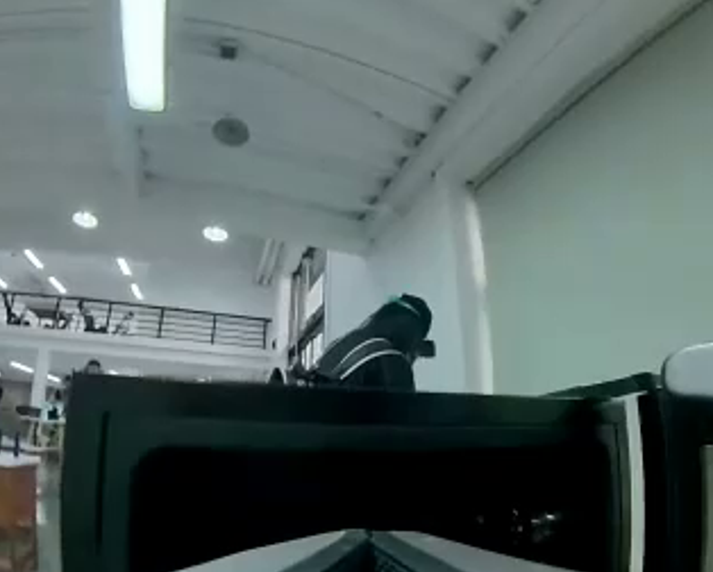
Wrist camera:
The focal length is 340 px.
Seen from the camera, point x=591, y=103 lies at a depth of 57.8 inches.
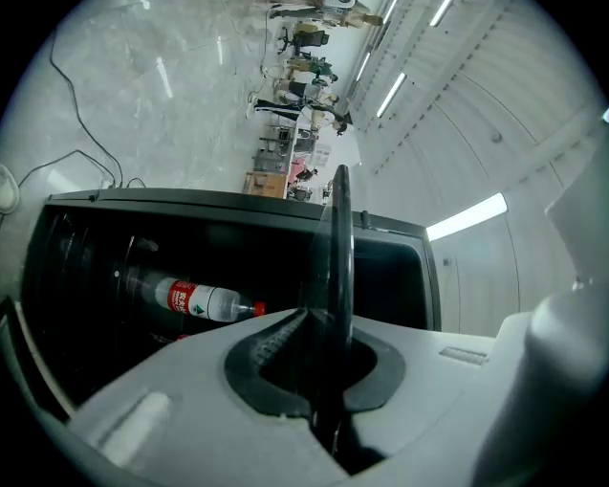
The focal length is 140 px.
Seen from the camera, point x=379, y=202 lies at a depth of 124.2 inches.
